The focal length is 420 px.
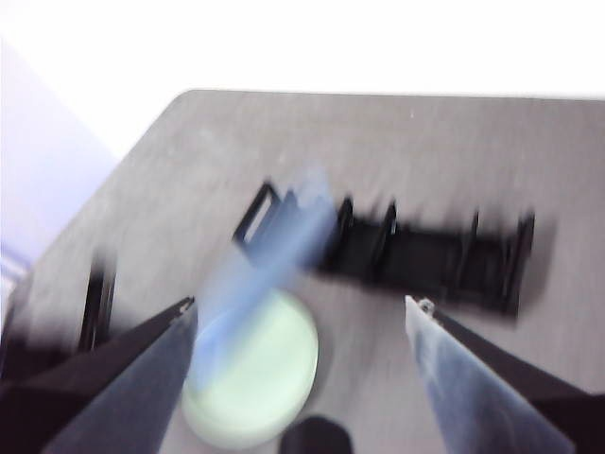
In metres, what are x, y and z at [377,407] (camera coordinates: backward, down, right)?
(-0.513, 0.218, 0.081)

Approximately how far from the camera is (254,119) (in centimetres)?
93.7

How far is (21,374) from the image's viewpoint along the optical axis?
34.2 centimetres

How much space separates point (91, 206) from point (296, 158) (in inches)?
18.79

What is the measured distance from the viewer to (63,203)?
1.527 meters

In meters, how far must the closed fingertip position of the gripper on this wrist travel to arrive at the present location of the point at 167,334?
0.046

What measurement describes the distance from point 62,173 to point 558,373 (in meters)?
1.556

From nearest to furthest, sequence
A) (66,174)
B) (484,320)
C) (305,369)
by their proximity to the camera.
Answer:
1. (484,320)
2. (305,369)
3. (66,174)

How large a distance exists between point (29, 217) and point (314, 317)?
1.286 meters

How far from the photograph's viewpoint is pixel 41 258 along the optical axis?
88.8 cm

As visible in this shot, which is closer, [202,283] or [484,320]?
[484,320]

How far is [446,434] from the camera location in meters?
0.108

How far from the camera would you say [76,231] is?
0.903 m

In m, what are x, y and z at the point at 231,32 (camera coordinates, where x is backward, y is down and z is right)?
(-0.893, -0.403, -0.165)

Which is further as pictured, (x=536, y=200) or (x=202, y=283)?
(x=202, y=283)

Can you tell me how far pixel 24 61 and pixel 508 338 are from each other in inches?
58.56

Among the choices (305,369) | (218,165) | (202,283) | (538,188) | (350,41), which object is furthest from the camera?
(218,165)

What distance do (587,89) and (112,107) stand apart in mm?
1254

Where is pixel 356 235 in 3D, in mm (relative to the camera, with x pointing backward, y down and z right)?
(-651, 14, 72)

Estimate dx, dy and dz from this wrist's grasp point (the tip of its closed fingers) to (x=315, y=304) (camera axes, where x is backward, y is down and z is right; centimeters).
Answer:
(-48.8, 8.9, 0.8)

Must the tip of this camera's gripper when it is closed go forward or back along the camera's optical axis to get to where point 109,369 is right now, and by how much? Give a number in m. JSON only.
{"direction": "back", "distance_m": 0.050}

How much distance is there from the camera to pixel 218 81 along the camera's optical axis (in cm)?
103.7

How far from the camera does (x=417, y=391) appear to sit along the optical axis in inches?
20.02

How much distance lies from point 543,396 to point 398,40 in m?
0.759

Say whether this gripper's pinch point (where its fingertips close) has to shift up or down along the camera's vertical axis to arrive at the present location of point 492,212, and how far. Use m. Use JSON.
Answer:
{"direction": "up", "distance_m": 0.045}

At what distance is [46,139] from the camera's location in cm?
140.7

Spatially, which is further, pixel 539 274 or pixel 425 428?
pixel 539 274
